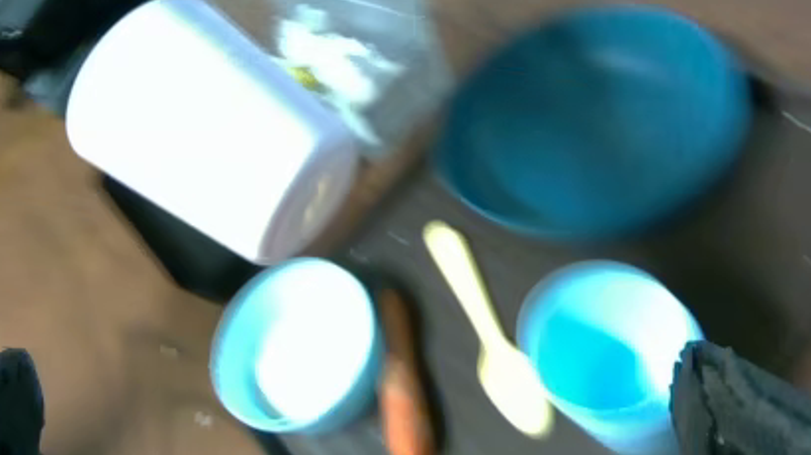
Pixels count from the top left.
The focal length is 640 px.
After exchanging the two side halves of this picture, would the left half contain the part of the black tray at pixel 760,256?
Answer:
Yes.
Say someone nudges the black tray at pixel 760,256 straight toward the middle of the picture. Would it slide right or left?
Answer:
Left.
